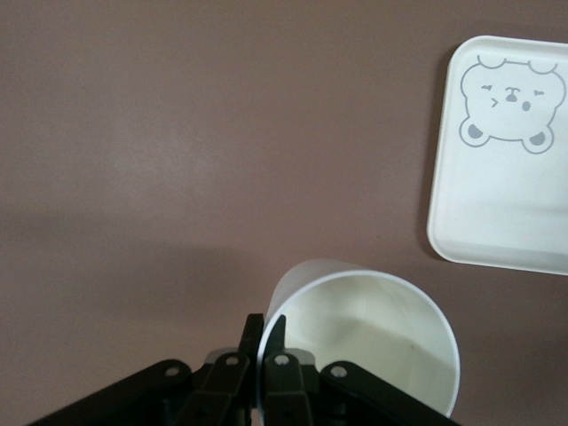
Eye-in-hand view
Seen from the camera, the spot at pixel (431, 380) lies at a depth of 146 millimeters.
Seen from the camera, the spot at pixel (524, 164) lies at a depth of 342 millimeters.
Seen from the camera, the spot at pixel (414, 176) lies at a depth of 348 millimeters.
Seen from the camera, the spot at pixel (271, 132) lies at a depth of 350 millimeters.
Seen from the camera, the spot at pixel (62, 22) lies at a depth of 351 millimeters.
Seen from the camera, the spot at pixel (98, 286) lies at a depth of 361 millimeters.
